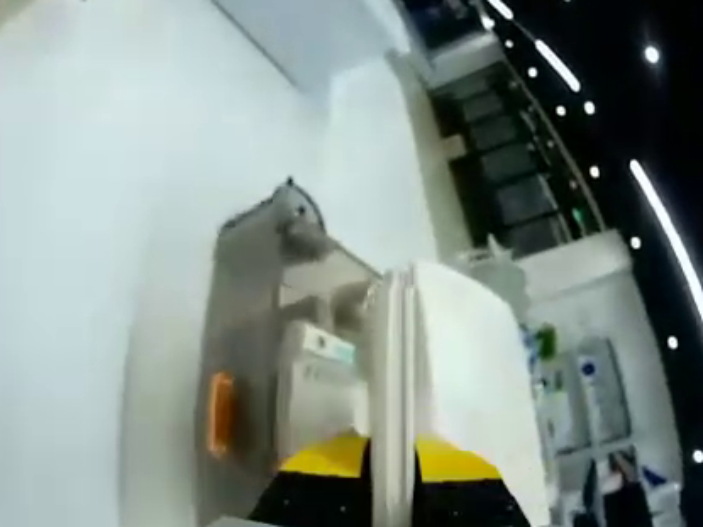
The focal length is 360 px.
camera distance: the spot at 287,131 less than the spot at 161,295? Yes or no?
no
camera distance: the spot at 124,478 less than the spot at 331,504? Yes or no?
no
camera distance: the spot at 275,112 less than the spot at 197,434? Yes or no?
no
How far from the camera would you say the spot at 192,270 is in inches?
13.9 inches
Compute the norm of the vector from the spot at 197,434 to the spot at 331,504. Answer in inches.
10.8 inches
